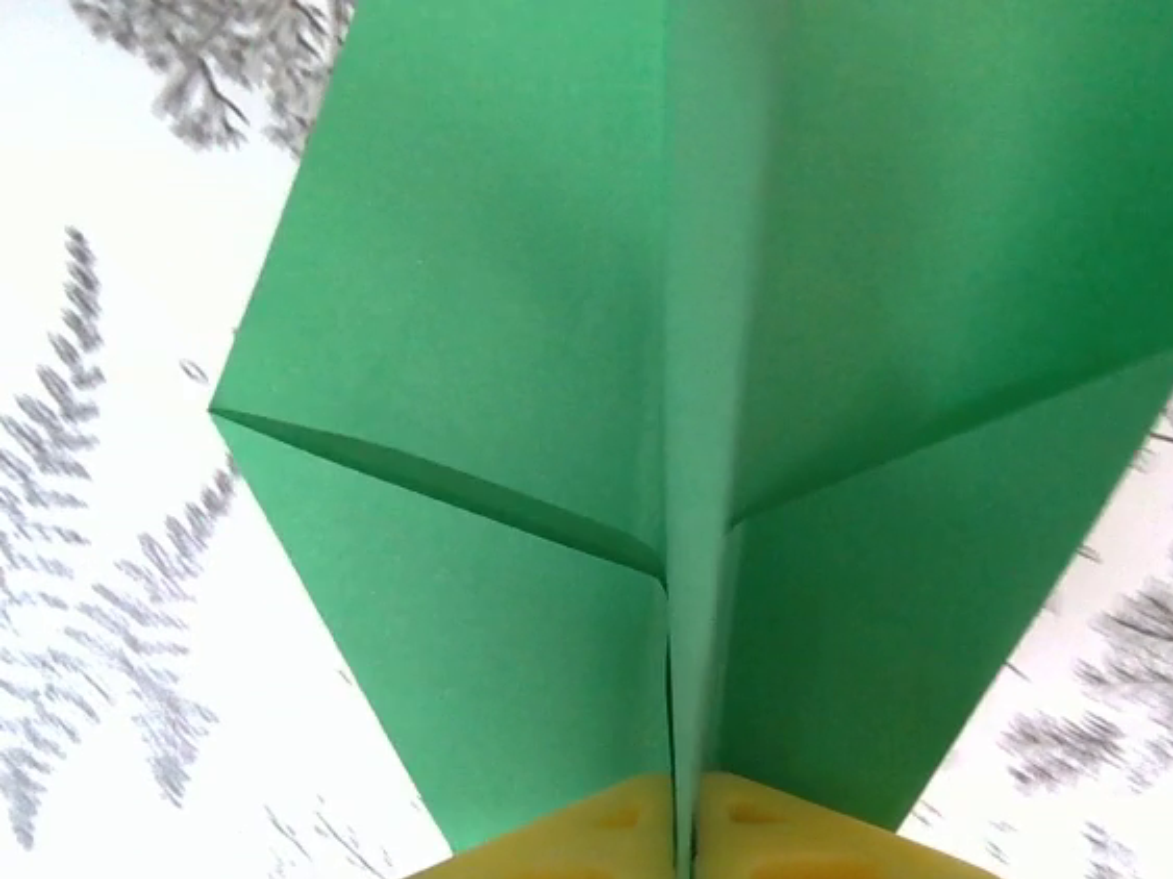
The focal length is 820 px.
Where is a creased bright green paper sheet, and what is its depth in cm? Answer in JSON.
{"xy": [705, 355], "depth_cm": 9.6}
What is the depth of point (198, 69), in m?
0.087
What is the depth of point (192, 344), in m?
0.093
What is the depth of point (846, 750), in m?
0.101
